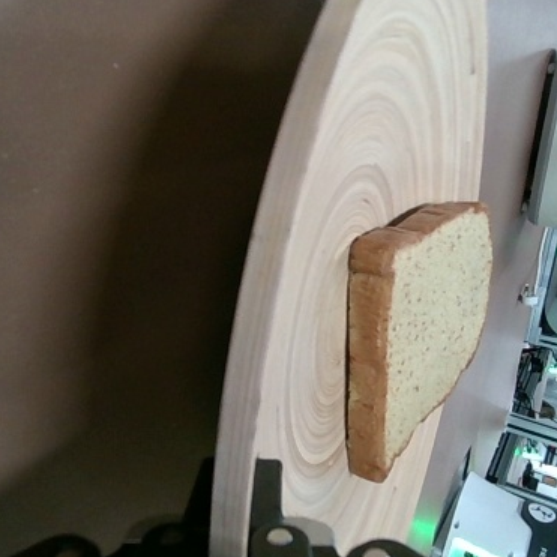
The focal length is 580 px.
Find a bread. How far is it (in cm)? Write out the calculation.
Pixel: (422, 320)
Endpoints: (416, 429), (420, 205)
Span in the image = sqrt((420 - 416)^2 + (429 - 205)^2) = 224 px
True span ≈ 10.8 cm
Distance = focal length * true span / span in the image = 580 * 10.8 / 224 = 28.0 cm
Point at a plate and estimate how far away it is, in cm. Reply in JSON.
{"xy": [370, 194], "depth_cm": 23.0}
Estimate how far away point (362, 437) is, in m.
0.255
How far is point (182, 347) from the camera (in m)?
0.177
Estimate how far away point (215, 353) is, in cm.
19.5
